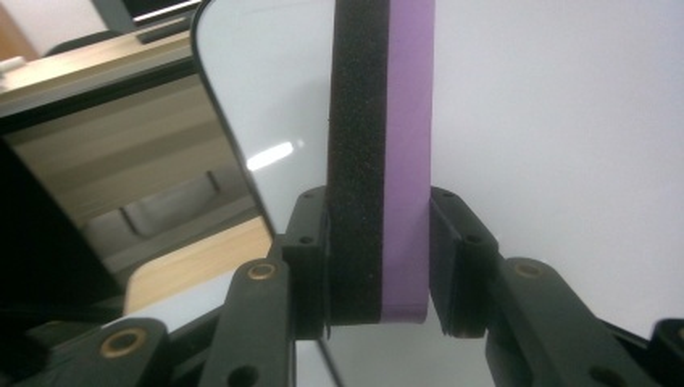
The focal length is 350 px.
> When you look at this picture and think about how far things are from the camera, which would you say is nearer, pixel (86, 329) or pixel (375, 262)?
pixel (375, 262)
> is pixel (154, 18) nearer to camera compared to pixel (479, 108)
no
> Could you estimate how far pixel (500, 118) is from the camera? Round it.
18 cm
